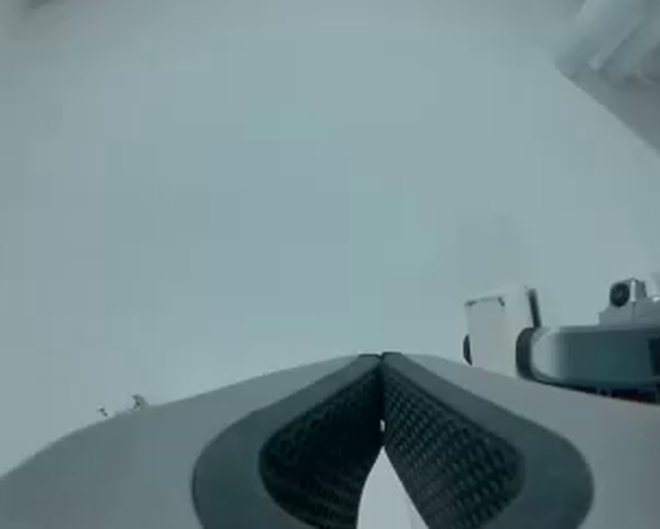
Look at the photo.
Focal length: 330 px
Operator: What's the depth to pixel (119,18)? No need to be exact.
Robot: Roughly 110 cm.
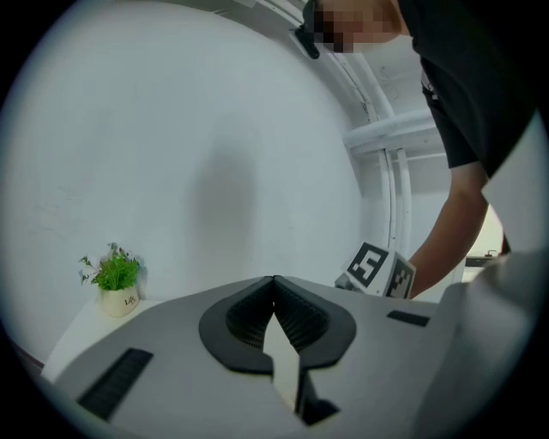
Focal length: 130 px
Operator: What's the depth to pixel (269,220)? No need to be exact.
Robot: Roughly 58 cm.
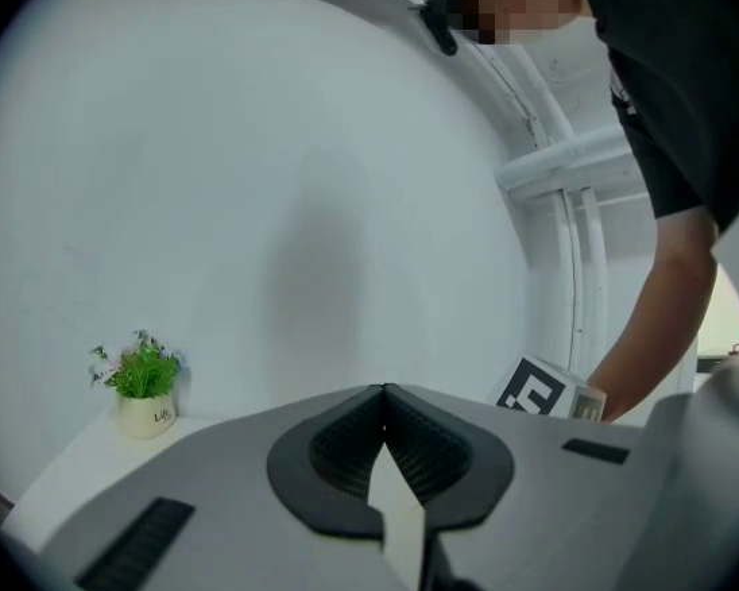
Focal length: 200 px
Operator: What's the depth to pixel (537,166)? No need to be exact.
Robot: Roughly 84 cm.
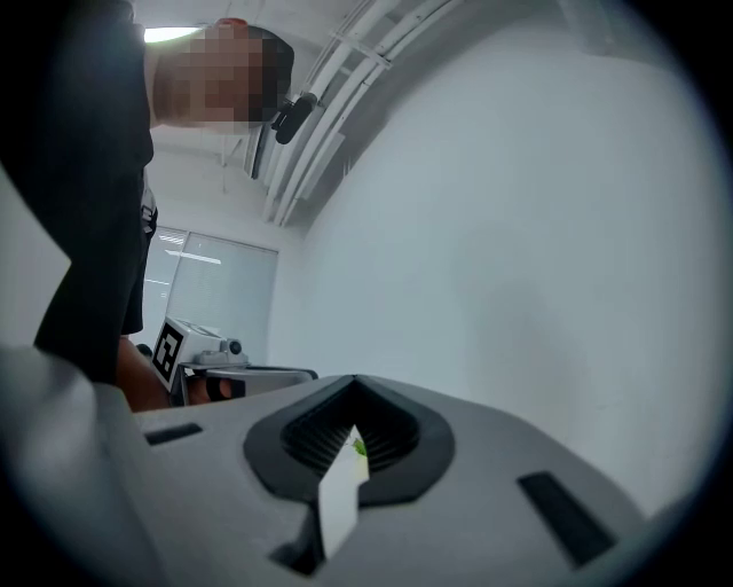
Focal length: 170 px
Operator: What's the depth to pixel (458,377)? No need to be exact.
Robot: Roughly 43 cm.
